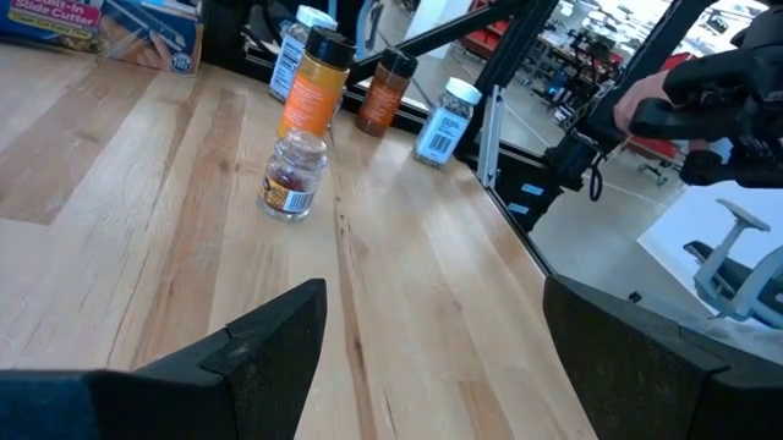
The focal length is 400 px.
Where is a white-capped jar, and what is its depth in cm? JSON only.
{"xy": [449, 116], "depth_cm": 48.0}
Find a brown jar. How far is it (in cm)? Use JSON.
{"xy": [395, 69], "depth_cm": 47.8}
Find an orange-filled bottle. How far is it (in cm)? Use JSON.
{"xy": [322, 73], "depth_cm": 36.7}
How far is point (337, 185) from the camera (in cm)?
38.2
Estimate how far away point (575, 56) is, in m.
3.659
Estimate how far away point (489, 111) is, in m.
0.573
